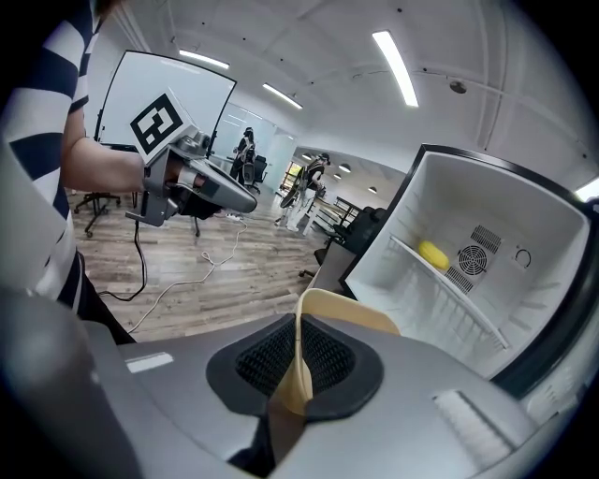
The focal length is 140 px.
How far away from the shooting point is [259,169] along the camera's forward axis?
412.8 centimetres

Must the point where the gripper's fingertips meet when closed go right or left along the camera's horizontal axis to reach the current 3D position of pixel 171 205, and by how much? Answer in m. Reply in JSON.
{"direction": "left", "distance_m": 0.163}

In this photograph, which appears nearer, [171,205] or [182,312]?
[171,205]

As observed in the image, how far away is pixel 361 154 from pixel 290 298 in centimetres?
354.1

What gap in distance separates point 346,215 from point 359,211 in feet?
1.099

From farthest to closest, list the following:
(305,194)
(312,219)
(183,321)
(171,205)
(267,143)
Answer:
(267,143) → (312,219) → (305,194) → (183,321) → (171,205)

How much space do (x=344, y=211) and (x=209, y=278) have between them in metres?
2.893

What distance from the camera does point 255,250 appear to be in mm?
1746

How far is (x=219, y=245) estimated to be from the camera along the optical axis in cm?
150.4

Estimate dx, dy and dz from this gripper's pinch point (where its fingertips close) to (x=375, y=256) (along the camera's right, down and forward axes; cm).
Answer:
(22.2, -0.5, 26.6)

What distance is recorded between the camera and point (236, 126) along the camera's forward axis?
3261mm

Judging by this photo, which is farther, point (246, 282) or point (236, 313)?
point (246, 282)

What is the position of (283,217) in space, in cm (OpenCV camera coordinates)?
(-36.4, -48.5, 299.5)

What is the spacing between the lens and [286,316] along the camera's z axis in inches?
4.03

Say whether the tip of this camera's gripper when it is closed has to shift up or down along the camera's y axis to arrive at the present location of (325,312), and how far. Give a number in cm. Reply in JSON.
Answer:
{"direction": "down", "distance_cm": 2.7}

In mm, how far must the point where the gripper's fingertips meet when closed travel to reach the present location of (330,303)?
60

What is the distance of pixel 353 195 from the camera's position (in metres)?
4.037

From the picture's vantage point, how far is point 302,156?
4562 mm

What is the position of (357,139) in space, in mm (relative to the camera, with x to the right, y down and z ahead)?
(1464, -2538, 2988)

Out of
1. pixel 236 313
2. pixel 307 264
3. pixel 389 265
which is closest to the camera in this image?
pixel 389 265

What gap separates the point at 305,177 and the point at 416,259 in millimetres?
2120

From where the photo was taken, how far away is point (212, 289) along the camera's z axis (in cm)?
102.2

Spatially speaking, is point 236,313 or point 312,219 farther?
point 312,219

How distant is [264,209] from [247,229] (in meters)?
1.268

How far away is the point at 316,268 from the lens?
2011 millimetres

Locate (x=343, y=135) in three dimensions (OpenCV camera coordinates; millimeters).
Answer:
(1193, -2856, 3235)

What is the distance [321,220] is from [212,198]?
12.126ft
